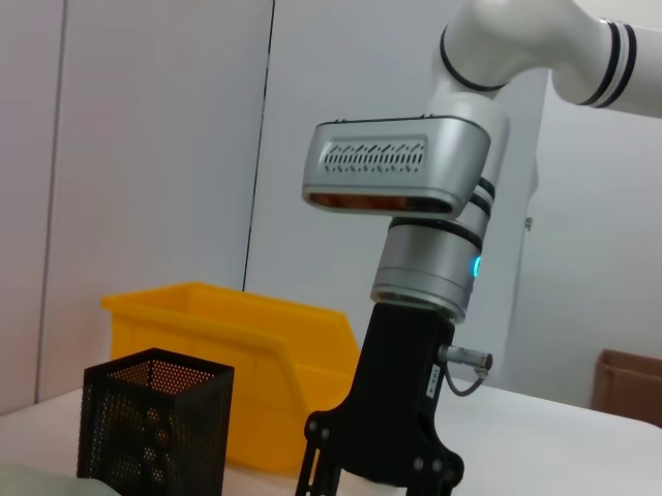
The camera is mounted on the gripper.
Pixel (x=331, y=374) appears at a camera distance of 61.4 centimeters.
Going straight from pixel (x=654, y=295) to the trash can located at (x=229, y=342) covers 226.7 centimeters.
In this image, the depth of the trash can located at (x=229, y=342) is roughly 51.3 centimeters.
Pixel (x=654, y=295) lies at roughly 236.6 centimeters from the camera.
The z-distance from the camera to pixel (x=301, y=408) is 49.3 centimeters.
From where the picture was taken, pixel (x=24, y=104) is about 54.4 centimeters away.
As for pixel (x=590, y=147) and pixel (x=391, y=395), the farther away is pixel (x=590, y=147).
